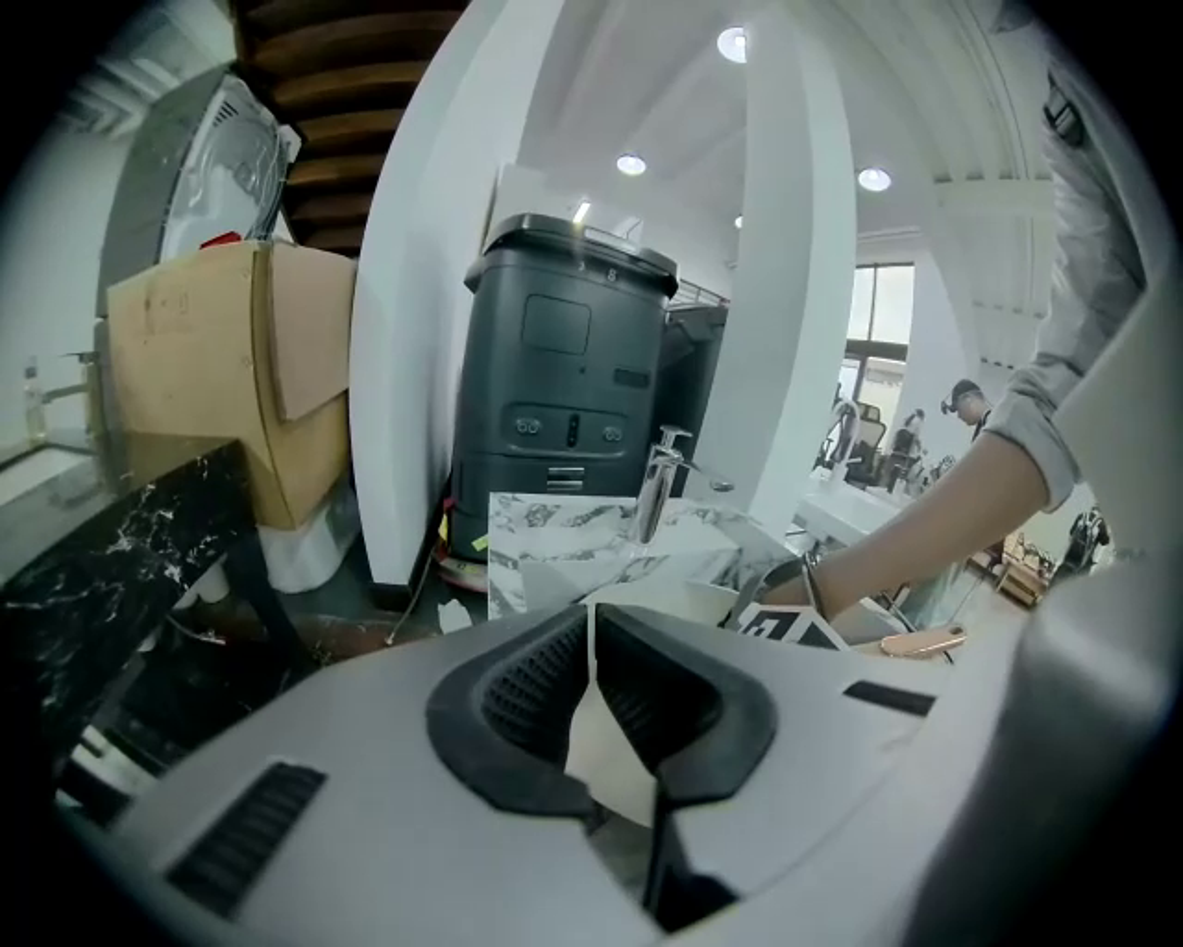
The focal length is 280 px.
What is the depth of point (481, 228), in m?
1.23
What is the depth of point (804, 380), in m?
0.53
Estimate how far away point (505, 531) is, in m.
0.31
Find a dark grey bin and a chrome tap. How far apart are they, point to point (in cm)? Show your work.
Dark grey bin: pixel (564, 370), depth ≈ 68.4 cm
Chrome tap: pixel (662, 479), depth ≈ 38.9 cm
Difference in the image plane ≈ 31.3 cm
Depth difference = 68.4 - 38.9 = 29.5 cm
Distance = sqrt(difference in the image plane^2 + depth difference^2) = sqrt(31.3^2 + 29.5^2) = 43.0 cm
